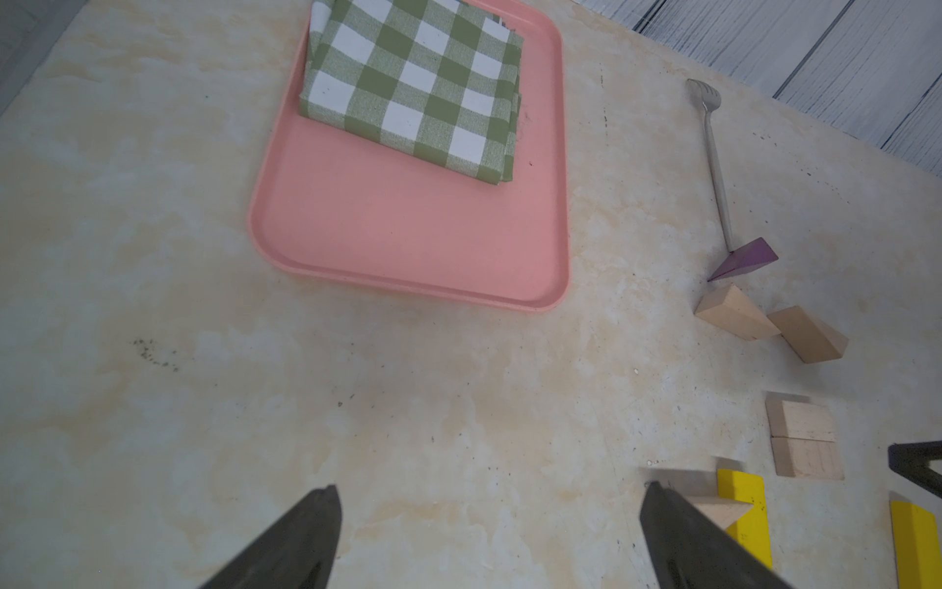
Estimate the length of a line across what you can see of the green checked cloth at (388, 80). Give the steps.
True span ≈ 16.7 cm
Edge pixels: (305, 70), (519, 97)
Span in the image = sqrt((519 - 305)^2 + (97 - 70)^2) = 216 px
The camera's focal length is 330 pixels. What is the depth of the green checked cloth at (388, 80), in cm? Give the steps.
Depth = focal length * true span / span in the image = 330 * 16.7 / 216 = 25.5 cm
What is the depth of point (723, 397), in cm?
28.0
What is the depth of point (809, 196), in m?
0.410
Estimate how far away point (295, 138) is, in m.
0.231
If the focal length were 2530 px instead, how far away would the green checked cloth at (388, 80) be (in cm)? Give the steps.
Depth = focal length * true span / span in the image = 2530 * 16.7 / 216 = 195.6 cm
